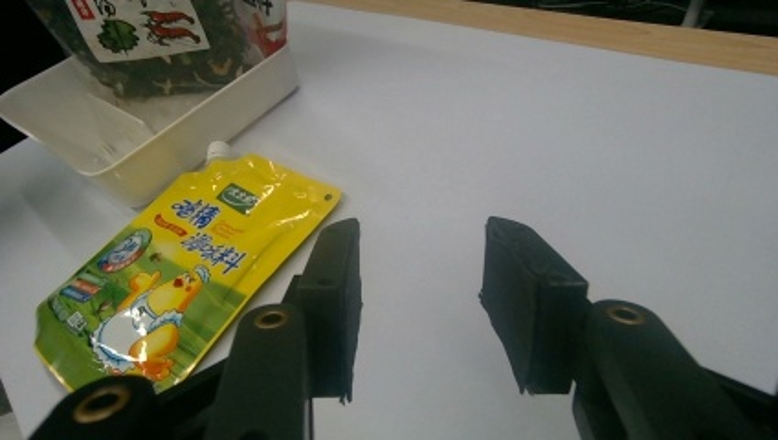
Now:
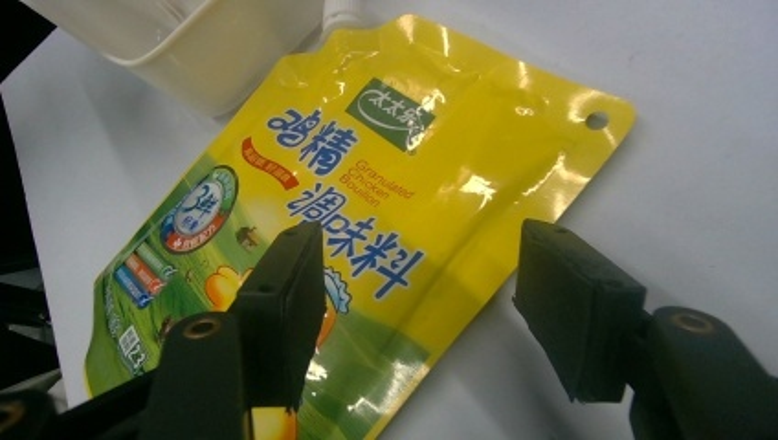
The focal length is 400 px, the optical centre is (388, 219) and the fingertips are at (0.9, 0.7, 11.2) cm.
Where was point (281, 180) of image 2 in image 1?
[177, 232]
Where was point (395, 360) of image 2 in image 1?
[230, 302]
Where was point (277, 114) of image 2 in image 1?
[177, 201]
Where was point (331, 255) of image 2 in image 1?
[202, 260]
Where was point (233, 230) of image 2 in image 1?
[148, 256]
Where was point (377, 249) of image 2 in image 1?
[224, 254]
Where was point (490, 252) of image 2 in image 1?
[279, 249]
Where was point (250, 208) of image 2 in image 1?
[158, 245]
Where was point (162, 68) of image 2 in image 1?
[109, 178]
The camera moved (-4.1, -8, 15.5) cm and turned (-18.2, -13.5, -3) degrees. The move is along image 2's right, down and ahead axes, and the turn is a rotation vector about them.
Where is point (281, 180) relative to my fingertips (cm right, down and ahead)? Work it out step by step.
Same point in image 1: (177, 232)
Lens distortion: small
Corrected for the turn = (177, 232) rotated by (18.2, 13.5, 3) degrees = (283, 98)
Parallax in y = 98 − 180 = -82 px
Pixels from centre = 98 − 219 = -121 px
Depth = (focal length × move down − pixels from centre × move ahead) ÷ parallax = (400 × (-8) − (-121) × 15.5) ÷ (-82) = (-3200 − (-1875.5)) ÷ (-82) = -1324.5 ÷ (-82) = 16.2 cm
Right of the camera = (x − centre x) × depth ÷ focal length = (281 − 388) × 16.2 ÷ 400 = -4.3 cm
Down from the camera = (y − centre y) × depth ÷ focal length = (180 − 219) × 16.2 ÷ 400 = -1.6 cm
From the fingertips = (right, down, depth) − fingertips = (-4.3, -1.6, 16.2) − (0.9, 0.7, 11.2) = (-5.2, -2.3, 5.0) cm
Between the fingers? no
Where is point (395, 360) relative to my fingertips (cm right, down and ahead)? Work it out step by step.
Same point in image 1: (230, 302)
Lens distortion: small
Corrected for the turn = (230, 302) rotated by (18.2, 13.5, 3) degrees = (333, 167)
Parallax in y = 167 − 360 = -193 px
Pixels from centre = 167 − 219 = -52 px
Depth = (focal length × move down − pixels from centre × move ahead) ÷ parallax = (400 × (-8) − (-52) × 15.5) ÷ (-193) = (-3200 − (-806)) ÷ (-193) = -2394 ÷ (-193) = 12.4 cm
Right of the camera = (x − centre x) × depth ÷ focal length = (395 − 388) × 12.4 ÷ 400 = 0.2 cm
Down from the camera = (y − centre y) × depth ÷ focal length = (360 − 219) × 12.4 ÷ 400 = 4.4 cm
From the fingertips = (right, down, depth) − fingertips = (0.2, 4.4, 12.4) − (0.9, 0.7, 11.2) = (-0.7, 3.7, 1.2) cm
Between the fingers? no
